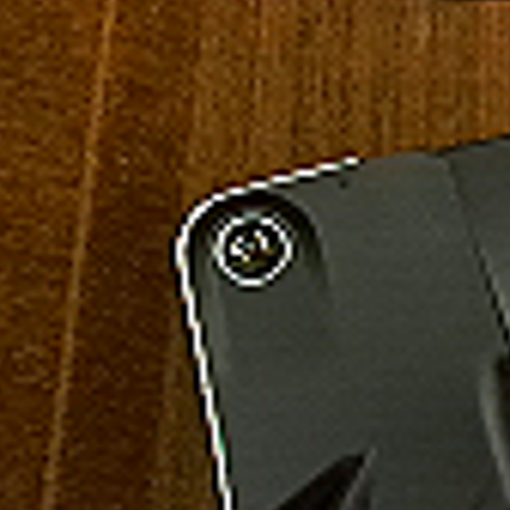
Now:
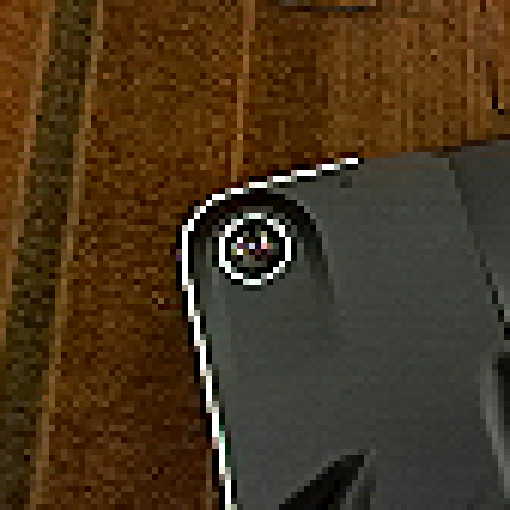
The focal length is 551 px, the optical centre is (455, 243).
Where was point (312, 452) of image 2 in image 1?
[312, 454]
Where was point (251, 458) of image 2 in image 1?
[252, 463]
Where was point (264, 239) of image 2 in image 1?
[263, 240]
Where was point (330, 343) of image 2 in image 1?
[330, 345]
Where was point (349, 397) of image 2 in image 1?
[349, 399]
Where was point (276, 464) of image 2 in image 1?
[276, 466]
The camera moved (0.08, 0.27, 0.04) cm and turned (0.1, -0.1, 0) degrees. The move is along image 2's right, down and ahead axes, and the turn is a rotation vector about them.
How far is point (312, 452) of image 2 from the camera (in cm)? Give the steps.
Match in image 1: (312, 454)
Lens distortion: small
Corrected for the turn = (312, 454) rotated by (-0.1, 0.1, 0) degrees = (313, 455)
Parallax in y = 455 - 452 = 3 px, too small to triangulate
Estimated depth ≈ 39.4 cm
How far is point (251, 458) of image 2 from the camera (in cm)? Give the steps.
Match in image 1: (252, 463)
Lens distortion: small
Corrected for the turn = (252, 463) rotated by (-0.1, 0.1, 0) degrees = (253, 464)
Parallax in y = 464 - 458 = 6 px, too small to triangulate
Estimated depth ≈ 38.6 cm
